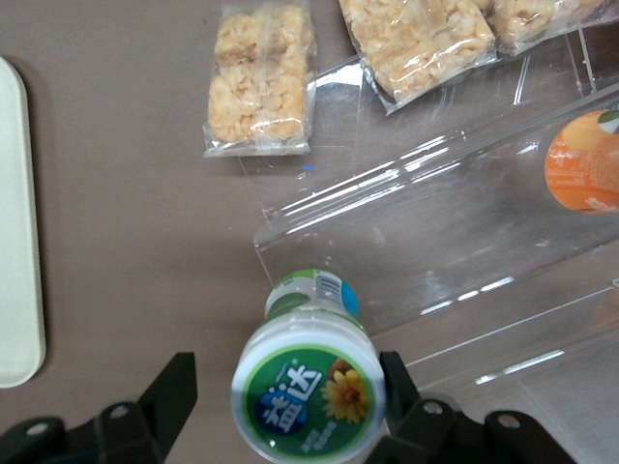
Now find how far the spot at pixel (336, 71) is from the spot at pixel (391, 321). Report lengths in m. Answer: 0.20 m
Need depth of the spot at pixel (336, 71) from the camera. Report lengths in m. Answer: 0.27 m
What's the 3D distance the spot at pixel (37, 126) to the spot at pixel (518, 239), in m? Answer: 0.38 m
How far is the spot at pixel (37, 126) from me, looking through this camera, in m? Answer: 0.28 m
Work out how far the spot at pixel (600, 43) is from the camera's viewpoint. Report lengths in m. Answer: 0.25 m
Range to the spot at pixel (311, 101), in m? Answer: 0.24 m
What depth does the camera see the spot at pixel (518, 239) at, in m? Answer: 0.28 m
